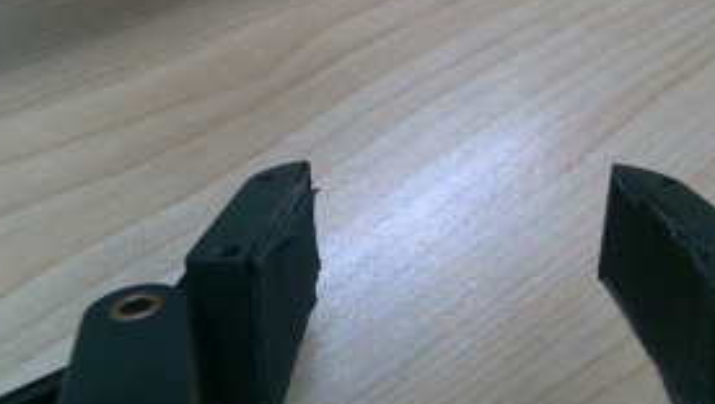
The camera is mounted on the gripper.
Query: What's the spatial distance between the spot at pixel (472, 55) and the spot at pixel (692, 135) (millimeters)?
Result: 72mm
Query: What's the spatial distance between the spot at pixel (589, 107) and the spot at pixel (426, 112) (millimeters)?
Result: 51mm
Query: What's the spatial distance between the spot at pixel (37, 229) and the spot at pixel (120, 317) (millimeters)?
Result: 70mm
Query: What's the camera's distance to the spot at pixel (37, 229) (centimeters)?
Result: 13.2cm
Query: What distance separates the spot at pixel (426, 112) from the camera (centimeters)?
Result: 15.7cm
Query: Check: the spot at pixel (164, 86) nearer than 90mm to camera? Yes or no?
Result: No
